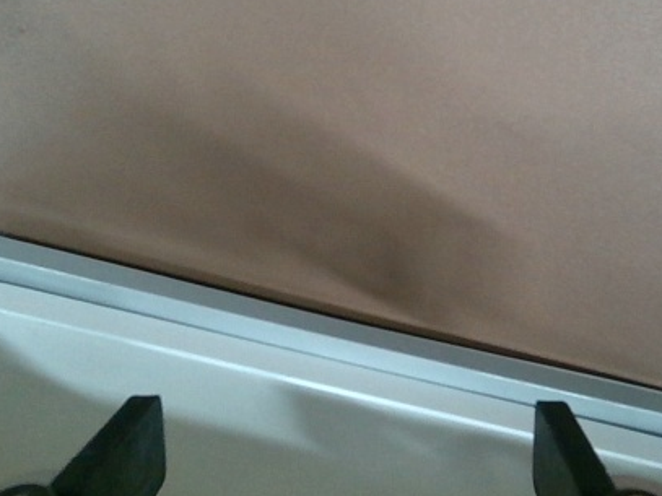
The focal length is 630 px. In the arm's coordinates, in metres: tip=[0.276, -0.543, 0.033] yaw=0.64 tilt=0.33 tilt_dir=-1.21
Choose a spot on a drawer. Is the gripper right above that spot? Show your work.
Drawer: at (350, 343)
Where the gripper would land: (356, 399)
Error right in the picture ≈ -0.003 m
Error up in the picture ≈ 0.010 m
Picture right, in the arm's axes = (cos(yaw), sin(yaw)) = (cos(0.64), sin(0.64)) = (0.802, 0.597)
Picture up, in the arm's axes = (-sin(yaw), cos(yaw)) = (-0.597, 0.802)
Move = error right * picture right + error up * picture up = -0.003 * (0.802, 0.597) + 0.010 * (-0.597, 0.802) = (-0.008, 0.006) m
Target = tip + move = (0.276, -0.543) + (-0.008, 0.006) = (0.268, -0.537) m
Length of the move = sqrt((-0.008)^2 + 0.006^2) = 0.010 m
Lined up (within 0.02 m)? 0.010 < 0.02, so yes
